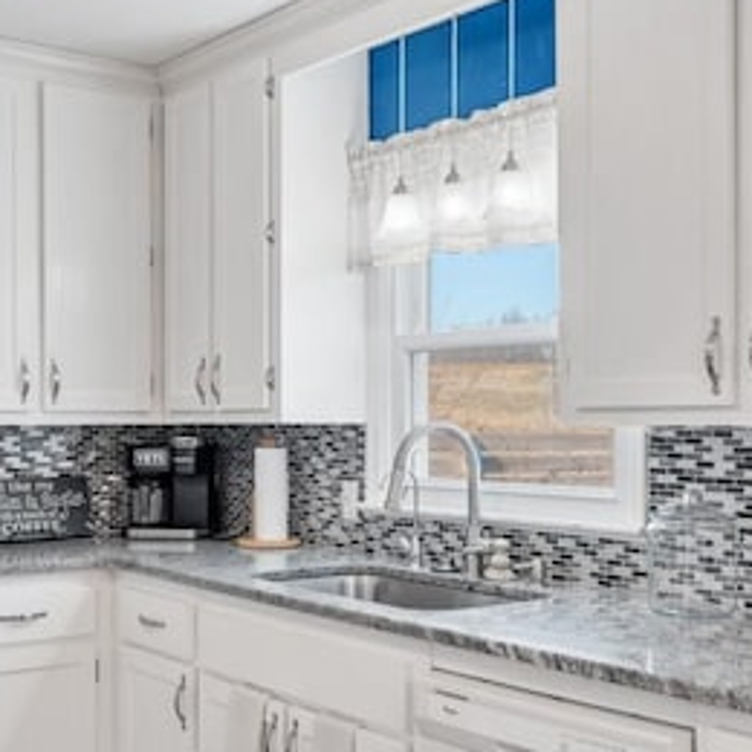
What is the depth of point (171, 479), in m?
3.87
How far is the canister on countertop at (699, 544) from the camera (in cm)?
257.0
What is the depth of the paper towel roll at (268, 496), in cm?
362.5
